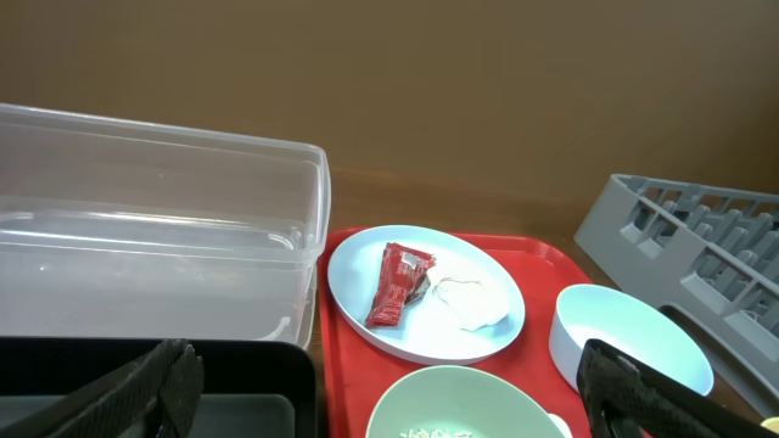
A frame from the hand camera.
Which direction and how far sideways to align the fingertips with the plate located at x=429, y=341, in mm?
right by 32 mm

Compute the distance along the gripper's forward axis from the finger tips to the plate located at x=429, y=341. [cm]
17.9 cm

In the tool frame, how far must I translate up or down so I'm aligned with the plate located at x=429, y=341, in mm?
down by 161 mm

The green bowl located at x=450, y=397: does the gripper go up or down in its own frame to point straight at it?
down

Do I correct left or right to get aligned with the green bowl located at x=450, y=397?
right

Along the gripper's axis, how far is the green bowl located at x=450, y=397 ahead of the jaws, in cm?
11.4 cm

